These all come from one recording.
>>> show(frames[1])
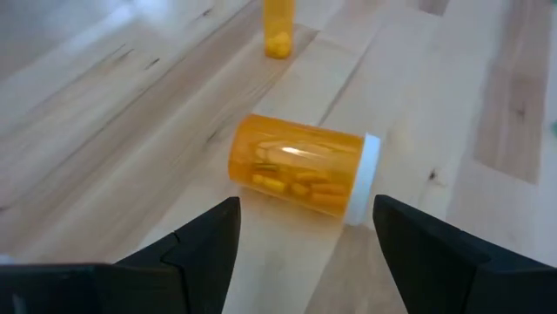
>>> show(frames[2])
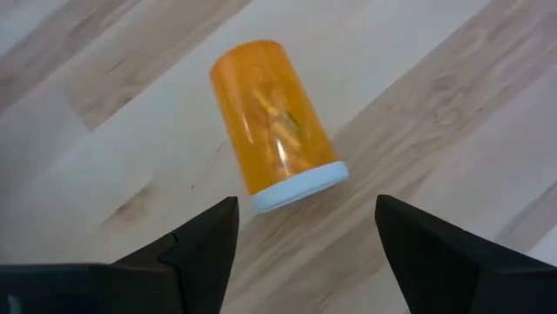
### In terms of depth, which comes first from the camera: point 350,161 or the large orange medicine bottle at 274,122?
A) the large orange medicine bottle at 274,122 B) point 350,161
A) the large orange medicine bottle at 274,122

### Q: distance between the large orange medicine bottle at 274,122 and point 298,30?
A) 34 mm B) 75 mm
B) 75 mm

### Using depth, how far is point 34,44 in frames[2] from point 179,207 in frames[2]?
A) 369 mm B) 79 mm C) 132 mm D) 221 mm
C) 132 mm

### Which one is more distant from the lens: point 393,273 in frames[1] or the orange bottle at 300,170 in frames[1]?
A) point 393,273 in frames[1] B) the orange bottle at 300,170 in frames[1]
B) the orange bottle at 300,170 in frames[1]

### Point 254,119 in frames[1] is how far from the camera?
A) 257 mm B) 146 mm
B) 146 mm

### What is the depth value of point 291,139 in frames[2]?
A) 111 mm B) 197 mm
A) 111 mm

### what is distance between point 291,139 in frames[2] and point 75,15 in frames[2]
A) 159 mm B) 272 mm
A) 159 mm

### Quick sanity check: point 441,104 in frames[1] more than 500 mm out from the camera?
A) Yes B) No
B) No

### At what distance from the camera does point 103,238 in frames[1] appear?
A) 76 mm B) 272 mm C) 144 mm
C) 144 mm

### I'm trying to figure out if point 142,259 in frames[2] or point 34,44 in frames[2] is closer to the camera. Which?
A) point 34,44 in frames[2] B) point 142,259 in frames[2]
B) point 142,259 in frames[2]

